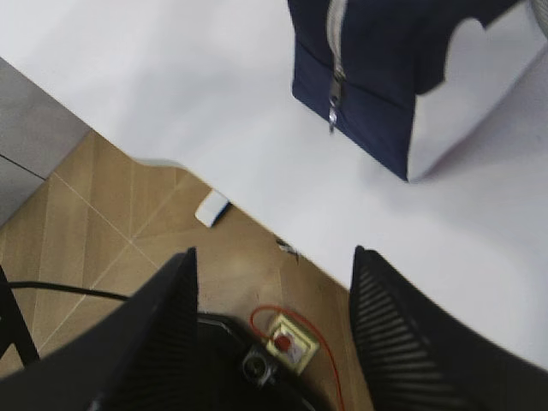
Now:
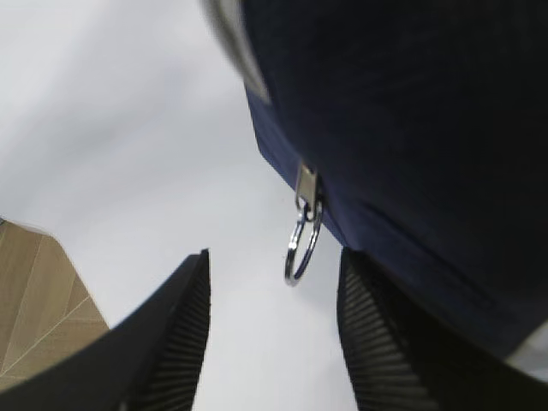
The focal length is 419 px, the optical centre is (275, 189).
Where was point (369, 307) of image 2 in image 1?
on the gripper
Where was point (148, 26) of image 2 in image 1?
[196, 32]
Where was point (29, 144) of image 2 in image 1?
[136, 113]
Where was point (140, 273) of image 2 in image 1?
[236, 169]
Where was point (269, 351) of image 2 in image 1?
[315, 189]
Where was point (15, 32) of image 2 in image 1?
[93, 44]
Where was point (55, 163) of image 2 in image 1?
[160, 122]
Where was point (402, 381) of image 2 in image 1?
on the gripper
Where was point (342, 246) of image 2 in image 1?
[343, 136]
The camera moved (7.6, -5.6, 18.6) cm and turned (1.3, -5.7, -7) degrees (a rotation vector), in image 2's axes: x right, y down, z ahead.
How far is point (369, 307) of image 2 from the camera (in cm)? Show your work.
Same point in image 1: it moves with the camera, so can't triangulate
Depth by eye ~ 9.0 cm
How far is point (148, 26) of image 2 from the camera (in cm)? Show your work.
Same point in image 1: (196, 32)
Lens distortion: small
Without the rotation = (196, 32) rotated by (-1.3, 5.7, 7) degrees = (258, 39)
Parallax in x = 258 - 148 = 110 px
Pixels from centre = 258 - 275 = -17 px
Depth = (focal length * move right - pixels from centre * move ahead) / parallax = (419 * 7.6 - (-17) * 18.6) / 110 = (3184.4 - (-316.2)) / 110 = 3500.6 / 110 = 31.8 cm
